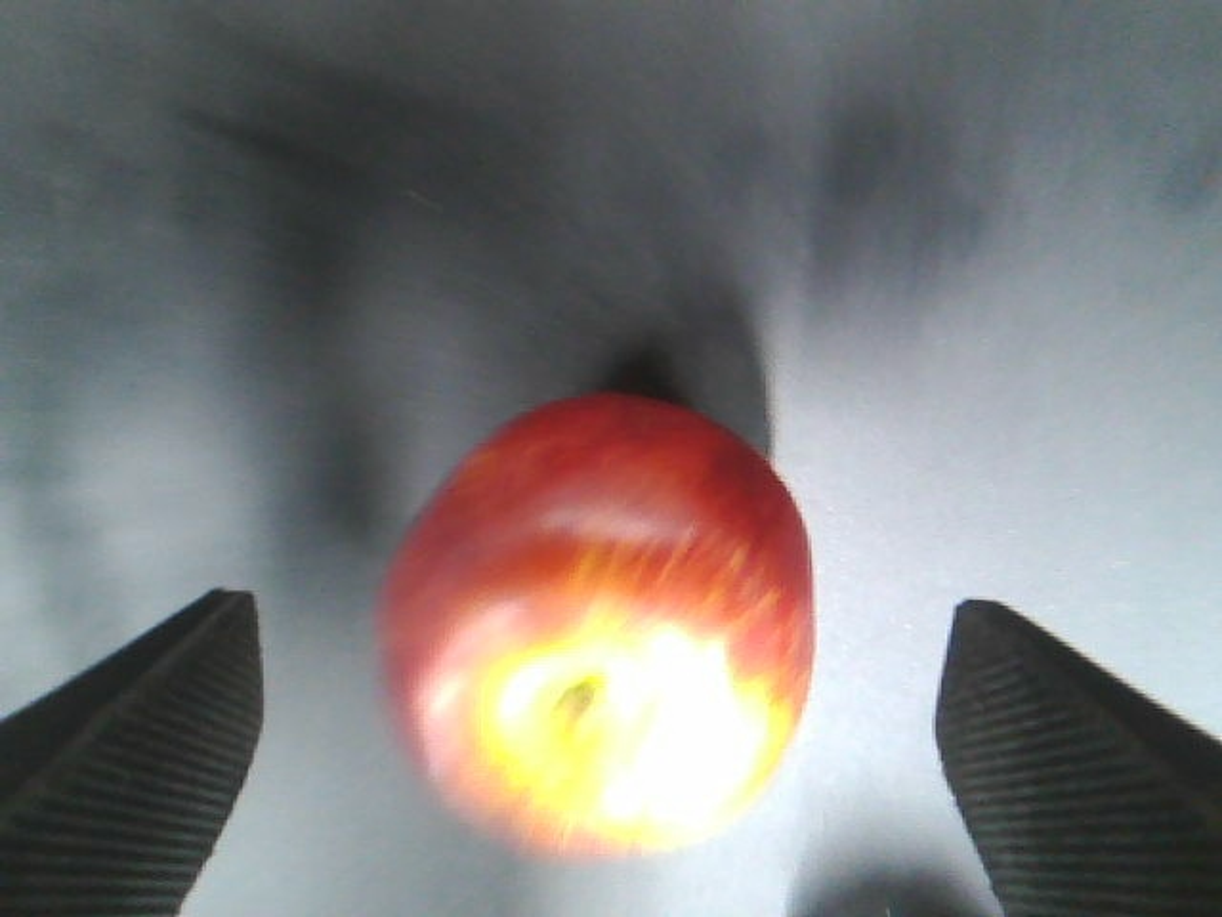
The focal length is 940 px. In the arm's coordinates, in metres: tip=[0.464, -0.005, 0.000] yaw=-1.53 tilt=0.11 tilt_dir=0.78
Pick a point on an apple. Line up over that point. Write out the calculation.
Apple: pixel (600, 602)
Spot straight below the gripper: (622, 580)
Error right in the picture ≈ -0.003 m
Error up in the picture ≈ -0.004 m
Picture right, in the arm's axes = (cos(yaw), sin(yaw)) = (cos(-1.53), sin(-1.53)) = (0.041, -0.999)
Picture up, in the arm's axes = (-sin(yaw), cos(yaw)) = (0.999, 0.041)
Move = error right × picture right + error up × picture up = -0.003 × (0.041, -0.999) + (-0.004) × (0.999, 0.041) = (-0.004, 0.003) m
Goal = tip + move = (0.464, -0.005) + (-0.004, 0.003) = (0.460, -0.002) m
Length of the move = √((-0.004)² + 0.003²) = 0.005 m
Lined up before the move (within 0.02 m)? 0.005 < 0.02, so yes
